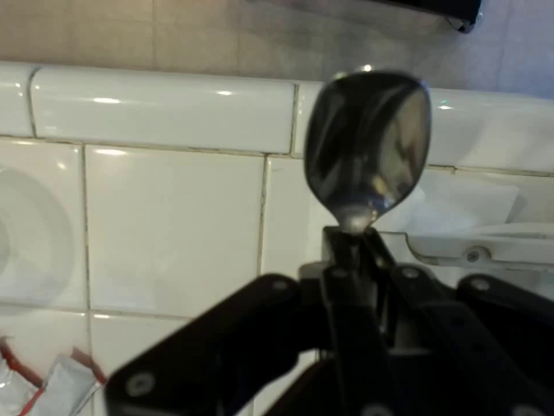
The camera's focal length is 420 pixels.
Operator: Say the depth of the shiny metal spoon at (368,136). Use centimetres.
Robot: 15.1 centimetres
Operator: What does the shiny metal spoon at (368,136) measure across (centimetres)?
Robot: 4.4 centimetres
